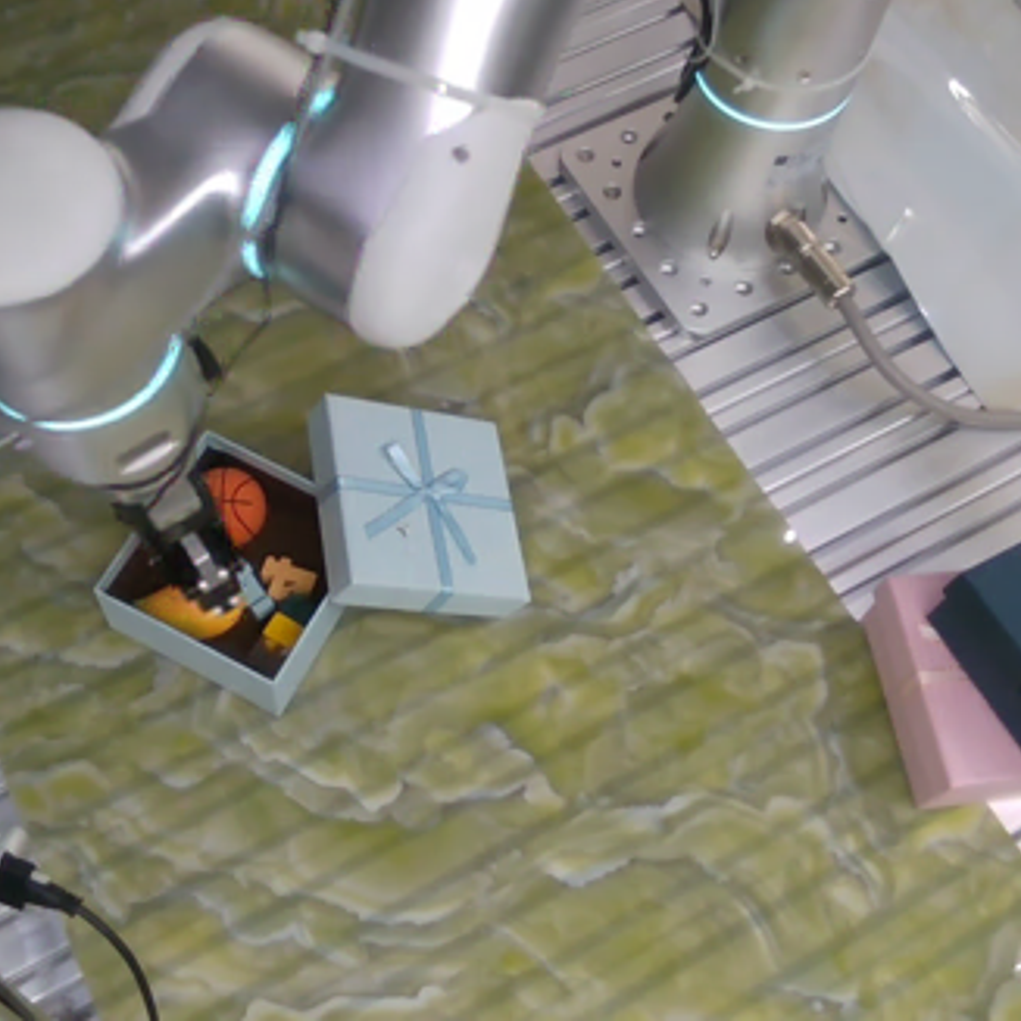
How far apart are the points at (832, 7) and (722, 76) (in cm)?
11.1
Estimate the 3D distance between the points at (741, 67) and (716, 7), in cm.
4.7
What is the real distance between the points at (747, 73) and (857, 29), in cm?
8.2
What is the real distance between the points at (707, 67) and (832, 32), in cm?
11.1
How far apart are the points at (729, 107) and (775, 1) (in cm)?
11.0
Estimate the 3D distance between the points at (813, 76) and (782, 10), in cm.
6.5
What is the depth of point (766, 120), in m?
1.08
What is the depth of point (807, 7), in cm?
98.0
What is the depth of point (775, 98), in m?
1.06
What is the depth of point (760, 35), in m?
1.02
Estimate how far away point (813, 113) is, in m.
1.07
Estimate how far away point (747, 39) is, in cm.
102.5
